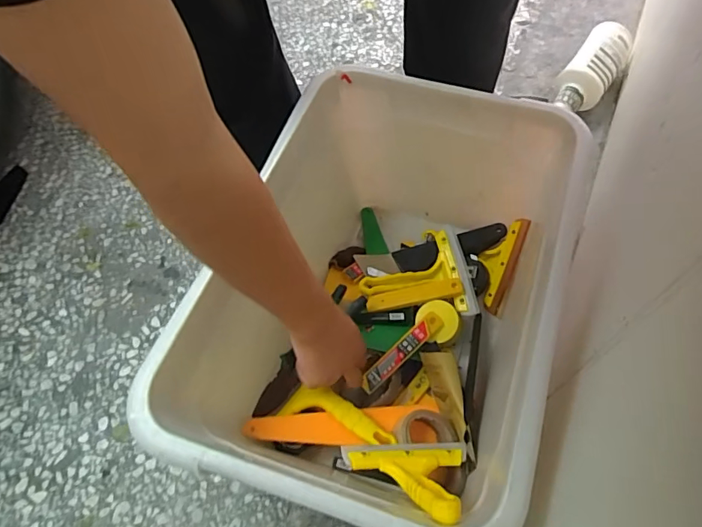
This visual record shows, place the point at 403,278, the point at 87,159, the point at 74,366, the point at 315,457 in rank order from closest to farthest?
the point at 315,457
the point at 403,278
the point at 74,366
the point at 87,159

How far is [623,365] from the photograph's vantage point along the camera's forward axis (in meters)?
0.320

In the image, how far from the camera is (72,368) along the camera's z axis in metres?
0.745

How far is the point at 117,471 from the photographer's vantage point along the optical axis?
26.32 inches

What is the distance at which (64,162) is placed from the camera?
0.934 metres

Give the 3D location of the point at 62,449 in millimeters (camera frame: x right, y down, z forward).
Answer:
(-372, 245, 692)

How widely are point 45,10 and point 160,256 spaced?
0.613 meters

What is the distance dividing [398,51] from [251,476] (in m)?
0.863

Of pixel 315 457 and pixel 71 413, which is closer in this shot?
pixel 315 457

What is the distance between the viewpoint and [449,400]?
0.570 m

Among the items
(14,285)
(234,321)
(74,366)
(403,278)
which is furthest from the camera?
(14,285)

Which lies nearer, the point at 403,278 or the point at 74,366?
the point at 403,278

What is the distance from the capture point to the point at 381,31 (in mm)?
1006

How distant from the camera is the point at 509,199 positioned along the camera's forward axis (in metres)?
0.644

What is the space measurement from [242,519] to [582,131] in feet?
2.000

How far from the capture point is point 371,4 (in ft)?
3.440

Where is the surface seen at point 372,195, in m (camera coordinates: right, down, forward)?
(0.040, -0.104, 0.723)

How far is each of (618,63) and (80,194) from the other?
0.977m

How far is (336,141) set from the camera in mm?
647

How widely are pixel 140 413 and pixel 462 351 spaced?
409 mm

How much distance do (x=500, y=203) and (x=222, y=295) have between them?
39.9 cm

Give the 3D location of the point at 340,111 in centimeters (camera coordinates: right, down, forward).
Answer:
(-0.8, -19.5, 61.5)

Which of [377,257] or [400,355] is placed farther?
[377,257]
